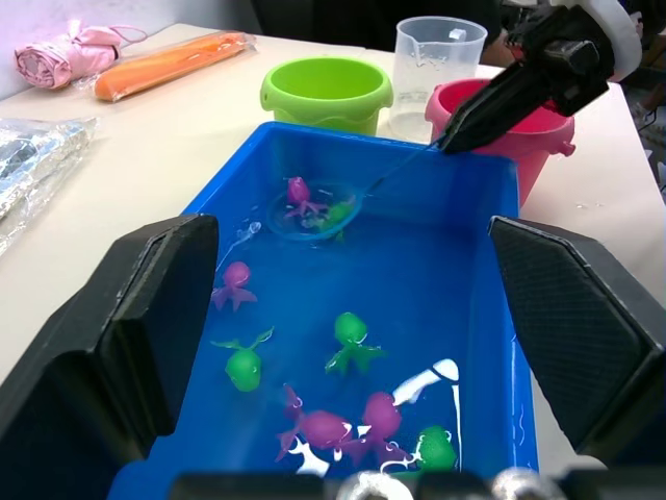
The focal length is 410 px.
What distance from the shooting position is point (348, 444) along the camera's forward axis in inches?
8.04

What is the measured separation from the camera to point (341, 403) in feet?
0.72

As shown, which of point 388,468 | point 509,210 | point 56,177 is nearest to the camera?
point 388,468

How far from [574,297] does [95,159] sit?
1.668 feet

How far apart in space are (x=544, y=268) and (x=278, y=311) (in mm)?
209

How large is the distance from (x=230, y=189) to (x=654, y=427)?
0.831ft

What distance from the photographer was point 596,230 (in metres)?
0.34

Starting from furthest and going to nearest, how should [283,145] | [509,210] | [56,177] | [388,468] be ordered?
1. [56,177]
2. [283,145]
3. [509,210]
4. [388,468]

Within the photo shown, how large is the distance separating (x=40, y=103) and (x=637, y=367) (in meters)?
0.73

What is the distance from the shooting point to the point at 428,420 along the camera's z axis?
0.702ft

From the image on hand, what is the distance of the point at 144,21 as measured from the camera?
2.373 feet

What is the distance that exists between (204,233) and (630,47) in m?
0.23

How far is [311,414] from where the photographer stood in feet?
0.71

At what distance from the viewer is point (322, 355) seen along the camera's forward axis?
9.55 inches

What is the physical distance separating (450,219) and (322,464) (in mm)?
205

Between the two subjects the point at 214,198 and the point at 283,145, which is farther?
the point at 283,145

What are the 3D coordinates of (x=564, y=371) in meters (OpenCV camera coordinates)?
(0.041, 0.021, 0.069)

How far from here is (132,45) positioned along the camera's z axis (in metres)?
0.71

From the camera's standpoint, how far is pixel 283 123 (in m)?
0.33

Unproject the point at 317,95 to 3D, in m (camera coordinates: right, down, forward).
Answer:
(-0.011, -0.150, 0.402)

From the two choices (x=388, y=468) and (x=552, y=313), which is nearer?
(x=552, y=313)

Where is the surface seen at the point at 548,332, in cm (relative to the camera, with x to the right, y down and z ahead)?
(4.0, 1.6, 7.3)

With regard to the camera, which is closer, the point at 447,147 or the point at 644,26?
the point at 644,26
